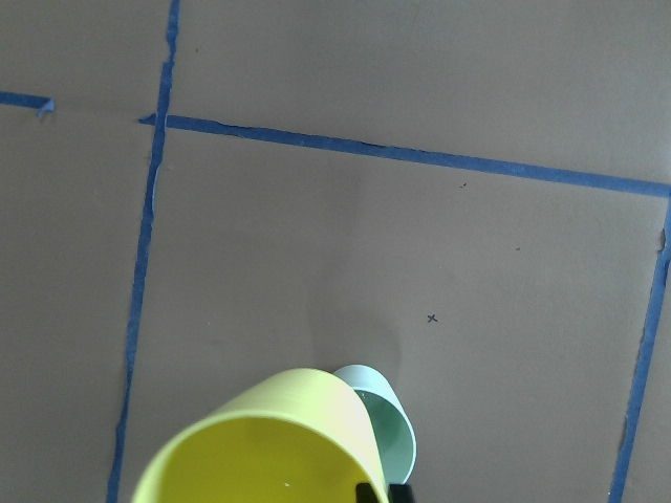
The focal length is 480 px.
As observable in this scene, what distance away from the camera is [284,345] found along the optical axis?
389 mm

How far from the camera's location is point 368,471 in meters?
0.16

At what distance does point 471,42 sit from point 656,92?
0.469 feet

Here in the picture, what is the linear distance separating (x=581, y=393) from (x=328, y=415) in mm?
279

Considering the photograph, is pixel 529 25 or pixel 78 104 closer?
pixel 529 25

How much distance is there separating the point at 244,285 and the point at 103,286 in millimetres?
117

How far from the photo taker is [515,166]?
370mm

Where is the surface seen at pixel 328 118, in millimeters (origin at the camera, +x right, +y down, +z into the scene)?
(-6, -102, 376)

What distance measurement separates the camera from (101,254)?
0.39 meters

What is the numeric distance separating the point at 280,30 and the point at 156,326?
25.4cm

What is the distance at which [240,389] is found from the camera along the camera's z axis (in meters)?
0.39

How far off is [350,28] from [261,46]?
0.07m

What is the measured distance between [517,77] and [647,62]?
0.10 meters

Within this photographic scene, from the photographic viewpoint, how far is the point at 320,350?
15.27 inches

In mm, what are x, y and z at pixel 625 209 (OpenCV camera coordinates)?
(219, -31, 367)

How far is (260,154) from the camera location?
38.1 centimetres

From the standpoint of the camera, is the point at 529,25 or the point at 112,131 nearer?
the point at 529,25

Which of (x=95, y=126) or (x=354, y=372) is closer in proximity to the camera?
(x=354, y=372)

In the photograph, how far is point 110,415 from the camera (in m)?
0.40

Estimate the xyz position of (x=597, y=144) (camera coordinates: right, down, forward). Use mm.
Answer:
(196, -80, 365)

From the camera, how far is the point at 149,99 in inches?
15.11
